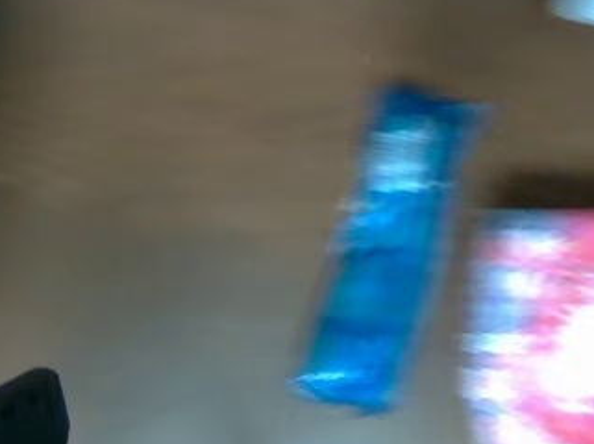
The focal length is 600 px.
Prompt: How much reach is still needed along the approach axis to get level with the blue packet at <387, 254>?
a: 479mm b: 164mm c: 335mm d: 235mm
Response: d

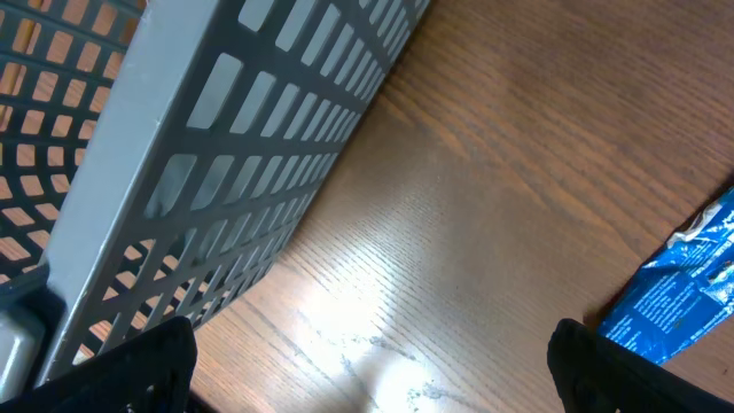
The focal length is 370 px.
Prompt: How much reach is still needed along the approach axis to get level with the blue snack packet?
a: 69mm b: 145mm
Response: b

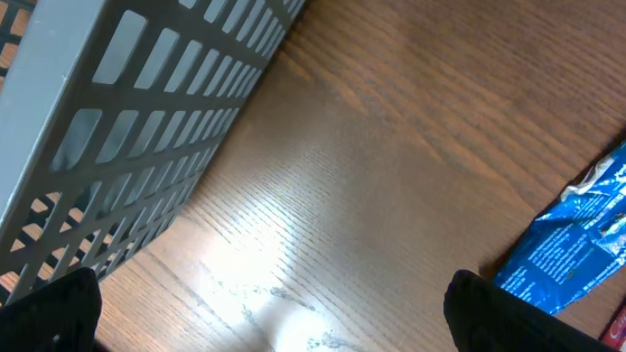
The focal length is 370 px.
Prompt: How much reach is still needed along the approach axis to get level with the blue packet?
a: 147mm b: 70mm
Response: a

